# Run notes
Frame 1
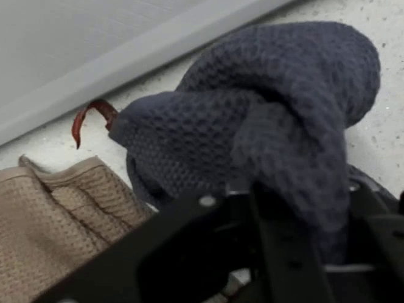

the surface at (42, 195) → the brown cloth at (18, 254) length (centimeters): 7.0
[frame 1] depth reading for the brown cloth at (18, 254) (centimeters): 31.9
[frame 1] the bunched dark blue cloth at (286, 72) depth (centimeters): 13.2
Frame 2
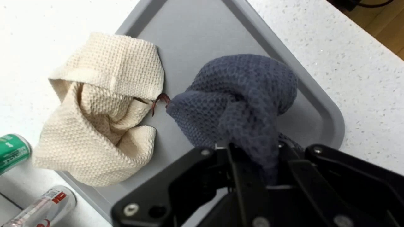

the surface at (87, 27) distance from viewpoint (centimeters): 32.6
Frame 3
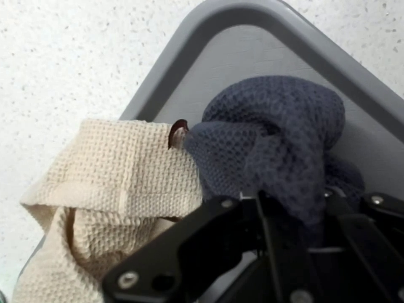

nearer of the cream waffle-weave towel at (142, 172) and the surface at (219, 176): surface at (219, 176)
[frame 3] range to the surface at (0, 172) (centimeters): 33.8
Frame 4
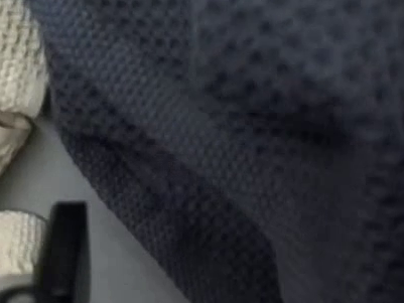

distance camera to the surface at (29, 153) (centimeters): 28.1
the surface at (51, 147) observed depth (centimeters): 27.8
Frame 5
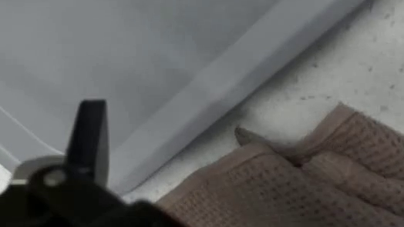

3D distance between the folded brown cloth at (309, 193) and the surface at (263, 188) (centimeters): 2.1
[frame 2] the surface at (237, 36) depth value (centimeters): 28.5
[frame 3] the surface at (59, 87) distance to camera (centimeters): 29.0
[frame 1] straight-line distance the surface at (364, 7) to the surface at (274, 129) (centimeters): 14.7
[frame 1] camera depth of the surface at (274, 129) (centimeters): 13.2
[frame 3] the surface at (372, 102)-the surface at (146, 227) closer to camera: surface at (372, 102)
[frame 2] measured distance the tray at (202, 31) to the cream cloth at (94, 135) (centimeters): 18.0
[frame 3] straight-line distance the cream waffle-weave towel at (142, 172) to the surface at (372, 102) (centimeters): 17.2
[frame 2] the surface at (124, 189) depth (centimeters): 40.4
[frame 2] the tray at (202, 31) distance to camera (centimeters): 29.1
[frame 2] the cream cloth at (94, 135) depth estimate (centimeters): 26.1
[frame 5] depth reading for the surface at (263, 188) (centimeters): 26.4
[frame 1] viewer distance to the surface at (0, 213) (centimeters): 30.7
